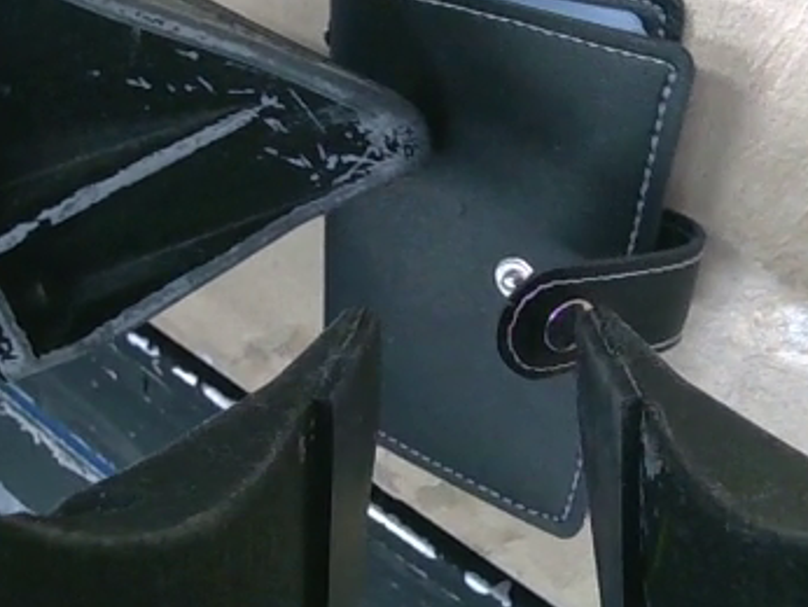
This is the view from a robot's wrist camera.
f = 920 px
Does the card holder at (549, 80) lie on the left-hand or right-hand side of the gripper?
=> Right.
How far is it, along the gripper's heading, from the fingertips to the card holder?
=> 1.6 in.
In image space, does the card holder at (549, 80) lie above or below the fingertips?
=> Above.
